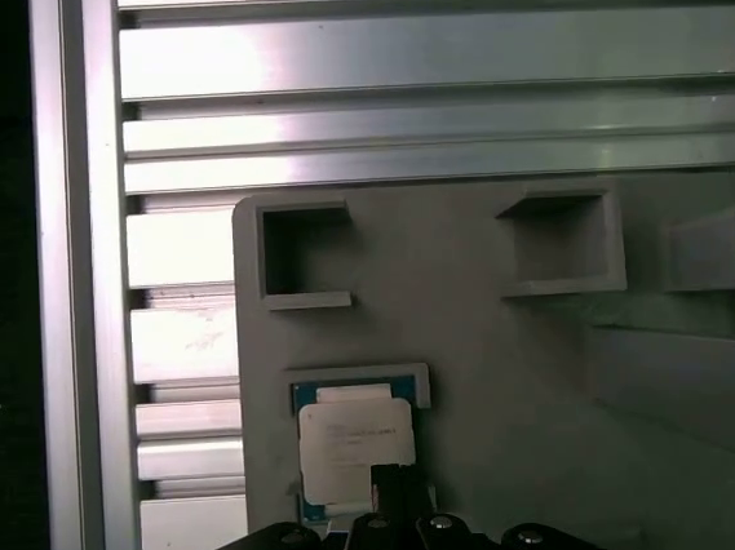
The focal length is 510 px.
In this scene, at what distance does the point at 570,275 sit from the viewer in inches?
8.05

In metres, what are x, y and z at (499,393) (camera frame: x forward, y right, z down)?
(0.209, 0.054, 0.048)

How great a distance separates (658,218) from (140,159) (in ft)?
0.725

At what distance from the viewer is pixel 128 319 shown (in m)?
0.215

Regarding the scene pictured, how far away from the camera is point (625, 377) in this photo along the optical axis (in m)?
0.183

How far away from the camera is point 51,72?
0.217m

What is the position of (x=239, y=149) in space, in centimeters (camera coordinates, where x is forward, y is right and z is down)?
(22.0, -5.5, -5.4)

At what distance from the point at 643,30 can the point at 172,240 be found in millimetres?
224

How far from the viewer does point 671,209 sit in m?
0.215

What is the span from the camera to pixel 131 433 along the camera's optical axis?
212mm

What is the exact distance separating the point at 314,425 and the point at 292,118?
128 mm

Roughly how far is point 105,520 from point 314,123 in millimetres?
189

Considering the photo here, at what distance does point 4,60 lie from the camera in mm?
1047

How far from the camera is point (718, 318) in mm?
214

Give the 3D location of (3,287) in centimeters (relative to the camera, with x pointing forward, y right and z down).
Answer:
(103.2, -74.2, 2.5)

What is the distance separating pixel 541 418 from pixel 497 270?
0.064 metres

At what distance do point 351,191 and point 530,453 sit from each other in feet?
0.427

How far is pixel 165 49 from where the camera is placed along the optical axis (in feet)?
0.722
